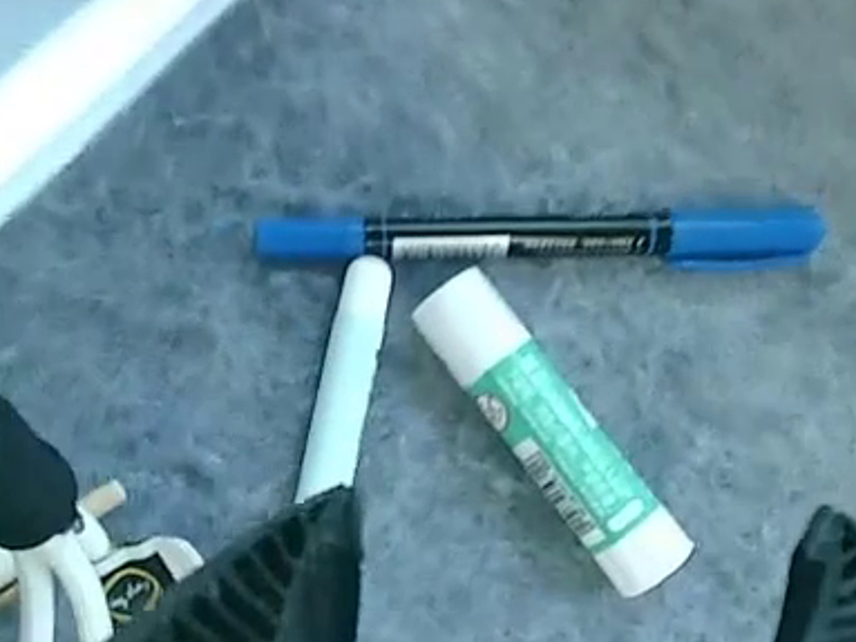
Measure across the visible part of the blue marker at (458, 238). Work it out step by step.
True size ≈ 14.2 cm
Edge pixels: (253, 238), (823, 238)
Apparent size = 823 - 253 = 570 px
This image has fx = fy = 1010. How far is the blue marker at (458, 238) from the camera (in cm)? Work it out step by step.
Distance from the camera = focal length · true size / apparent size = 1010 · 14.2 / 570 = 25.2 cm
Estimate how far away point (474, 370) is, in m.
0.230
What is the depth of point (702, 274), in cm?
25.8
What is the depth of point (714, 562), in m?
0.242
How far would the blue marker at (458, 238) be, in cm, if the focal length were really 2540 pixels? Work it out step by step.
Distance from the camera = focal length · true size / apparent size = 2540 · 14.2 / 570 = 63.3 cm
